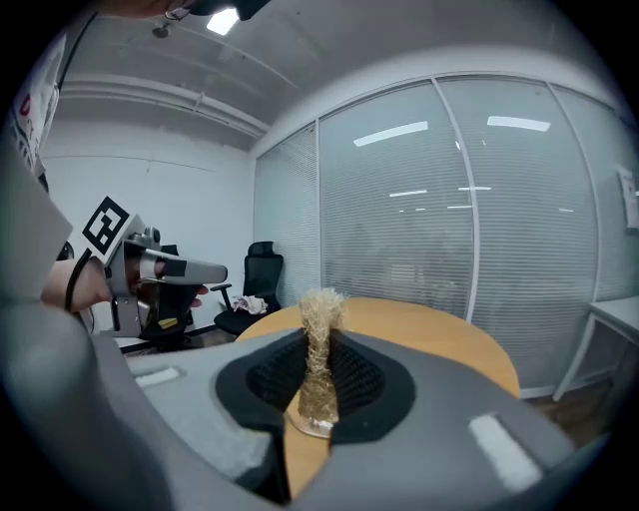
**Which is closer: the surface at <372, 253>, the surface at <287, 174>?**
surface at <372, 253>

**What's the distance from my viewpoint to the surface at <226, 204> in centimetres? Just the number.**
172.2

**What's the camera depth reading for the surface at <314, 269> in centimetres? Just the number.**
134.8

